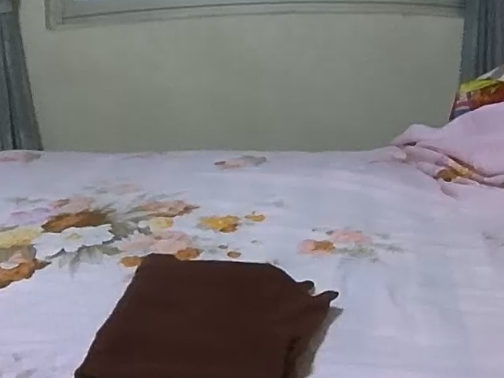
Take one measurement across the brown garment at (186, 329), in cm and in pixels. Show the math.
Real size ≈ 21.9 cm
Edges: (105, 322), (311, 340)
Apparent size = √((311 − 105)² + (340 − 322)²) = 207 px
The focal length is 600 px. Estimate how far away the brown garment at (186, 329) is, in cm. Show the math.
Distance from the camera = focal length × real size ÷ apparent size = 600 × 21.9 ÷ 207 = 63.5 cm
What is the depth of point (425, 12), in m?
2.01
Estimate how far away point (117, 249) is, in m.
0.90
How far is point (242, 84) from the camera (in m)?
2.19
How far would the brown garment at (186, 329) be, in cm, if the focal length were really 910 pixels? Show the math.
Distance from the camera = focal length × real size ÷ apparent size = 910 × 21.9 ÷ 207 = 96.3 cm
